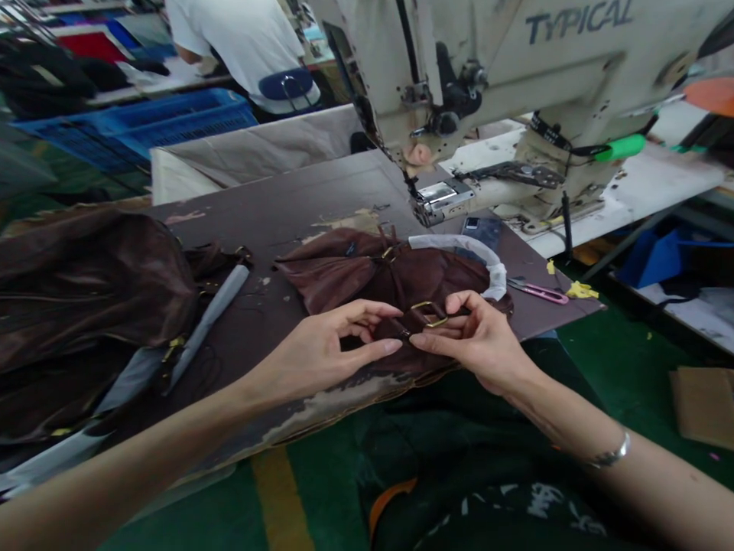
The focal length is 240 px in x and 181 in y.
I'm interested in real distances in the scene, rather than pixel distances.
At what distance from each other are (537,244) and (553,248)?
0.112 feet

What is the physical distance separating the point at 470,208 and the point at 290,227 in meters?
0.418

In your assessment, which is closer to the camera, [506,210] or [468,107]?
[468,107]

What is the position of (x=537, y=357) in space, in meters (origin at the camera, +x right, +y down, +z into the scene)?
(0.341, 0.226, 0.413)

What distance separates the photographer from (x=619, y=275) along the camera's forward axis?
0.733 metres

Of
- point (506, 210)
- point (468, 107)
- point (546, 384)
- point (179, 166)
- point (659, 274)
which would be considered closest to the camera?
point (546, 384)

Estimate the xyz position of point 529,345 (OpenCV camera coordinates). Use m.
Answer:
(0.348, 0.207, 0.450)

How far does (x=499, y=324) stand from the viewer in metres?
0.194

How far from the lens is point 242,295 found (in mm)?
534

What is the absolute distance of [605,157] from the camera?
0.269m

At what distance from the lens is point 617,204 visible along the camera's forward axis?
388 mm

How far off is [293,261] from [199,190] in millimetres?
836

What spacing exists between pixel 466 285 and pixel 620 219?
1.374 ft

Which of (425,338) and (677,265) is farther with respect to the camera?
(677,265)

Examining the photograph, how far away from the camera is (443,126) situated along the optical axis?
22.5 cm

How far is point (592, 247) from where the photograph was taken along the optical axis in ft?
2.928

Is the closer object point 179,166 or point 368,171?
point 368,171

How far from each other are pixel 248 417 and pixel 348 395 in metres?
0.183

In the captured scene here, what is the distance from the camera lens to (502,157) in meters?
0.609

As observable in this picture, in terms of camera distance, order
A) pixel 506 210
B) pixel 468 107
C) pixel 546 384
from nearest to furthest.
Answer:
1. pixel 546 384
2. pixel 468 107
3. pixel 506 210

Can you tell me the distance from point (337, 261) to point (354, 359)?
0.235 m

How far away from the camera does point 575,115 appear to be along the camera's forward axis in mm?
263

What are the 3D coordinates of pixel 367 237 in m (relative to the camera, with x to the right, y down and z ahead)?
(0.003, -0.087, 0.439)
